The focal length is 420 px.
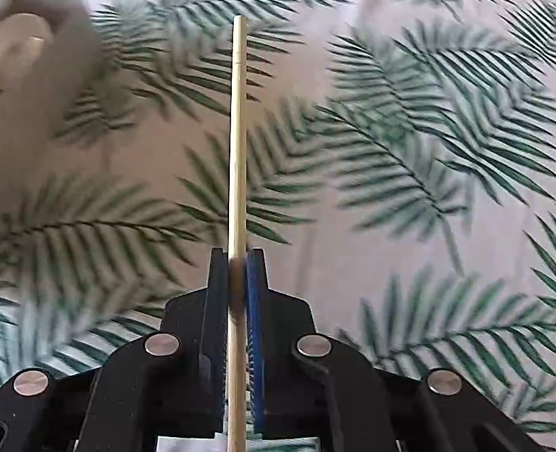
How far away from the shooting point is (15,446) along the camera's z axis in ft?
0.171

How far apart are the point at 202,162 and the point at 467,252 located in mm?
156

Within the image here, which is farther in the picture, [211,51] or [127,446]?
[211,51]

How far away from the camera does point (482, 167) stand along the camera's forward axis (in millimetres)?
231

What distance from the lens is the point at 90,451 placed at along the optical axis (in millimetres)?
55

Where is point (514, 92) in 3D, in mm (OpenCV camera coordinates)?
(174, -89, 257)

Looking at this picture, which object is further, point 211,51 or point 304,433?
point 211,51

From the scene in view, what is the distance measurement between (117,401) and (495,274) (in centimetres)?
19.9

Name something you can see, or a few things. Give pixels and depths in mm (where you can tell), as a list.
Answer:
- leaf-print tablecloth [442, 109]: 250 mm
- pale chopstick [237, 136]
- tray [21, 136]: 212 mm

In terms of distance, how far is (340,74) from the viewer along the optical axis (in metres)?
0.263

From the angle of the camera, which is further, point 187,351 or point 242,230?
point 242,230

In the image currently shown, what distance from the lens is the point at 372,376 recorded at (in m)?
0.076

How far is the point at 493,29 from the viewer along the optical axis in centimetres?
28.7

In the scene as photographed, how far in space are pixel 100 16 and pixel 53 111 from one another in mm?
120

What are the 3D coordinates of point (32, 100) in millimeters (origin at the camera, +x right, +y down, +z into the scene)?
(-146, -71, 211)

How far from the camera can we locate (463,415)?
6.6 centimetres

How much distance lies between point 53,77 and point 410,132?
22.6 cm

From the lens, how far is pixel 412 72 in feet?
0.860
